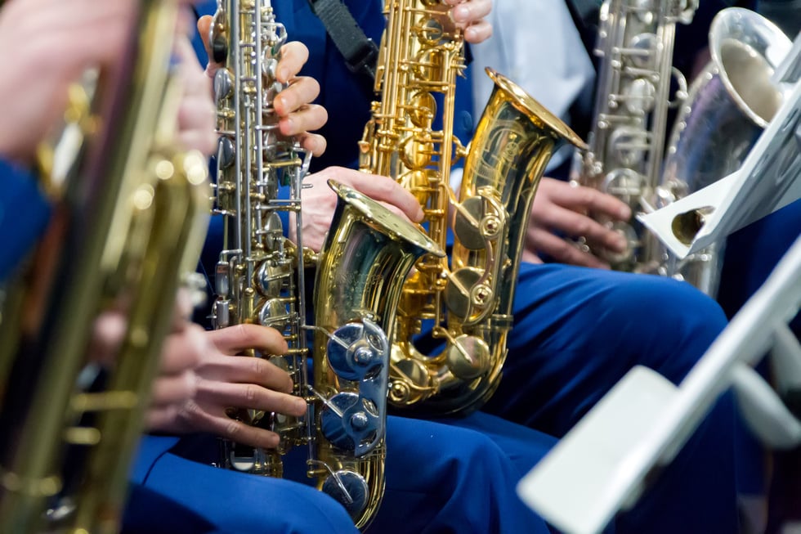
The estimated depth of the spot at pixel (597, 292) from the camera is 157 cm.
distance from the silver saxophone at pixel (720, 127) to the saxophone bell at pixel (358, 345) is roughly 61 cm
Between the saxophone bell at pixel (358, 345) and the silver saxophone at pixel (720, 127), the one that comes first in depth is the saxophone bell.
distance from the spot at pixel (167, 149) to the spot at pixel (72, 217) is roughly 7 cm
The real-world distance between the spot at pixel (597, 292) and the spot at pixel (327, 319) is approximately 35 cm.
